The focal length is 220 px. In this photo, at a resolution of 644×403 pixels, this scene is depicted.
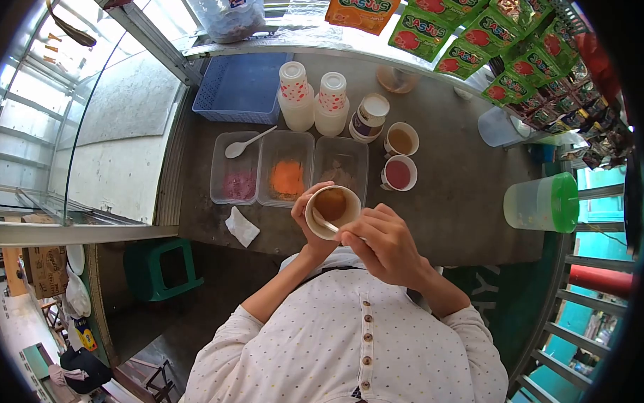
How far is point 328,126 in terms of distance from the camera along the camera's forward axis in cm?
46.5

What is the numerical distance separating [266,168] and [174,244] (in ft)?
3.03

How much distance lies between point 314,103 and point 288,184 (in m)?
0.19

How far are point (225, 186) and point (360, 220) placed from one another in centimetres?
38.5

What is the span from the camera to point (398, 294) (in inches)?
11.17

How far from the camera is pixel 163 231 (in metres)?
0.41

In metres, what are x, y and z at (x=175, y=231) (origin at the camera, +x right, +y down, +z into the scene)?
(-0.374, 0.076, 0.460)

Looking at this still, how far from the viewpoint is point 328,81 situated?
0.33 metres

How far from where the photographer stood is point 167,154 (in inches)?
15.65

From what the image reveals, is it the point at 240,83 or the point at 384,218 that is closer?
the point at 384,218

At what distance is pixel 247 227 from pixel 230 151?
7.41 inches

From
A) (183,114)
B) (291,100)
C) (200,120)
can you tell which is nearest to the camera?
(291,100)

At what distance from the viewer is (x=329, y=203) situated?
37.0cm

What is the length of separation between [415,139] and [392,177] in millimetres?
102

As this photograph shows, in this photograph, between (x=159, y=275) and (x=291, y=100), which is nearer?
(x=291, y=100)

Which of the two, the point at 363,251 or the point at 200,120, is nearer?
the point at 363,251

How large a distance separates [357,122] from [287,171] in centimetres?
19.6

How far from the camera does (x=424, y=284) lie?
247 millimetres

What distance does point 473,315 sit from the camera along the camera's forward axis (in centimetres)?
25.2

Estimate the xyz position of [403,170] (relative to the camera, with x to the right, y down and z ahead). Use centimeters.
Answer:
(18.4, -6.9, 46.0)

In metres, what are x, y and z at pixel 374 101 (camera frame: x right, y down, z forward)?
(0.103, -0.192, 0.377)

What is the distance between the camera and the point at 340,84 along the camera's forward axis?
1.085ft

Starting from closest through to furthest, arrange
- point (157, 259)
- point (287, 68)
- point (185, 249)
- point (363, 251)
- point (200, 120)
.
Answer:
1. point (363, 251)
2. point (287, 68)
3. point (200, 120)
4. point (157, 259)
5. point (185, 249)
